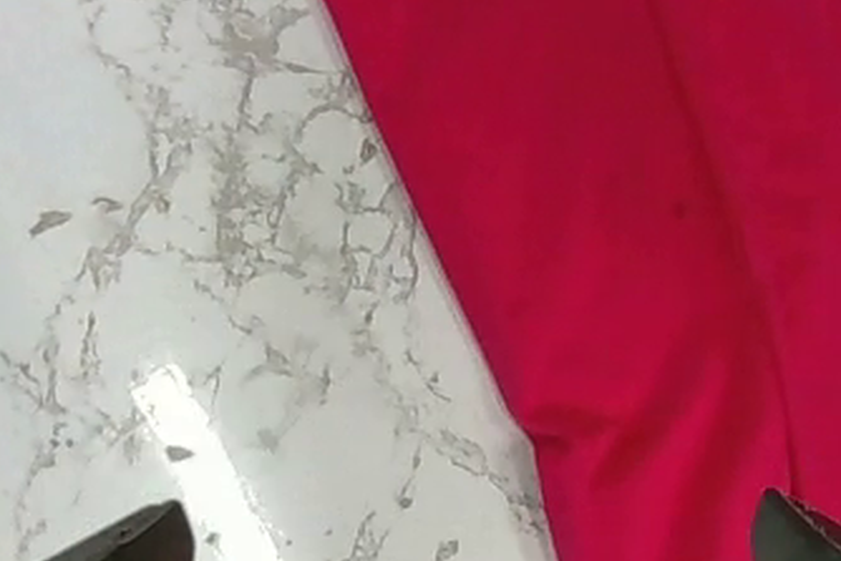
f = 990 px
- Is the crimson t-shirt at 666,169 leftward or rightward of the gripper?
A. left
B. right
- B
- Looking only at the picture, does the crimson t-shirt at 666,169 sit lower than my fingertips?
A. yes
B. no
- B
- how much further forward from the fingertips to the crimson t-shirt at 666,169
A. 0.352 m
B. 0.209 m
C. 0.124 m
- B
